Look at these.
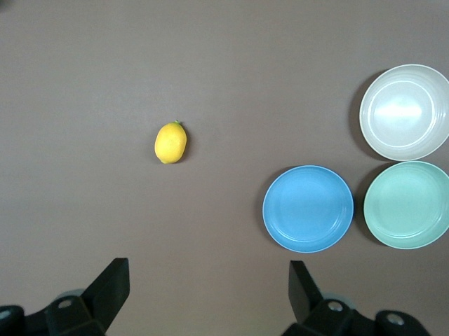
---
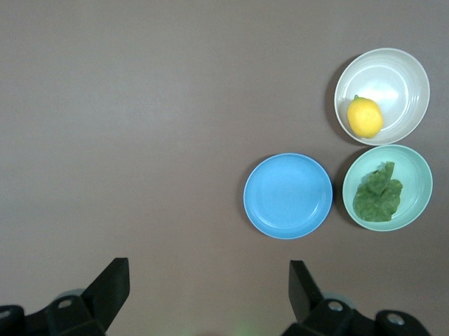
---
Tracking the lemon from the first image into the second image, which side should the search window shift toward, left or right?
Right.

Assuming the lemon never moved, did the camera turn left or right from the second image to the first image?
Right.

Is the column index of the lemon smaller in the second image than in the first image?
No.

